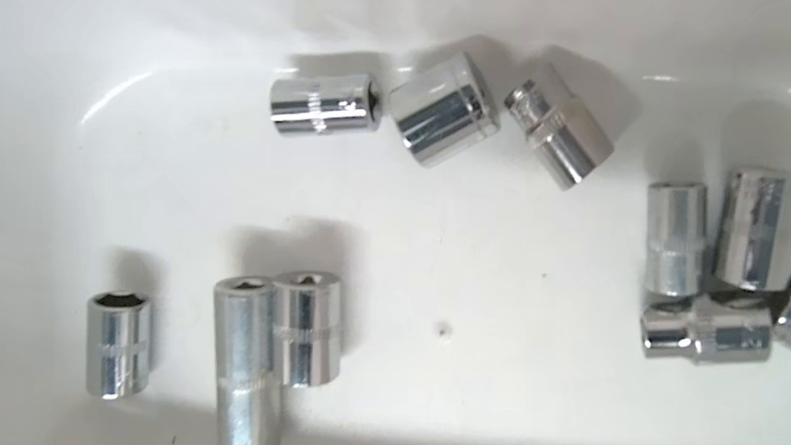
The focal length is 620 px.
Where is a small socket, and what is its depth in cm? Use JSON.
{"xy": [308, 291], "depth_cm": 16.2}
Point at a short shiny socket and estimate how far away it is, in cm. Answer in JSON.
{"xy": [567, 141], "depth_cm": 14.7}
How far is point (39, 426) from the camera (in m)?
0.176
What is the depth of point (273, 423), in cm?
17.5
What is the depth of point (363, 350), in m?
0.177
